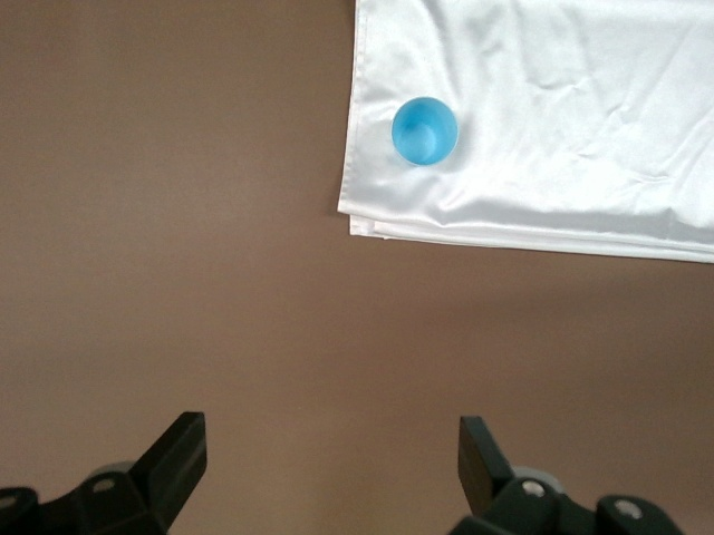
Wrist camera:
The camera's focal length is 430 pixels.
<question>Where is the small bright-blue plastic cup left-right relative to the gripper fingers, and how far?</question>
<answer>right by 8.7 cm</answer>
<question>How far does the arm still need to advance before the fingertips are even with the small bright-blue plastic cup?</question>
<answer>36.9 cm</answer>
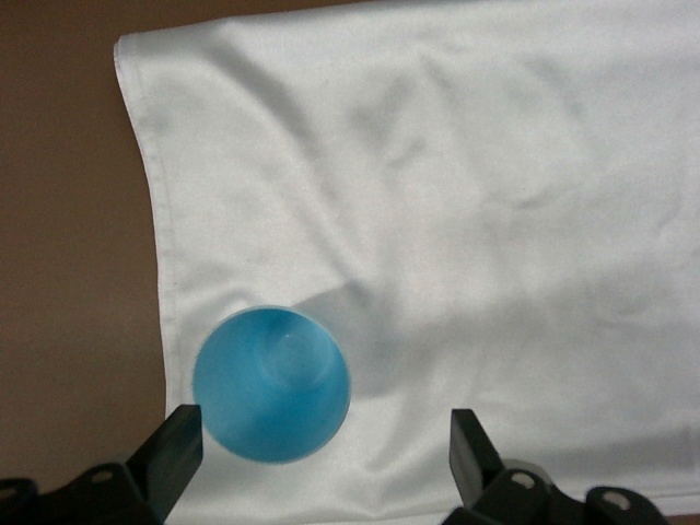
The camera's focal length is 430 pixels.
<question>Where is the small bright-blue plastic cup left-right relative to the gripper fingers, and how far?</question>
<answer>left by 4.4 cm</answer>
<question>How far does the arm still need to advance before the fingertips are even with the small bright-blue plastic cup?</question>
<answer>11.2 cm</answer>
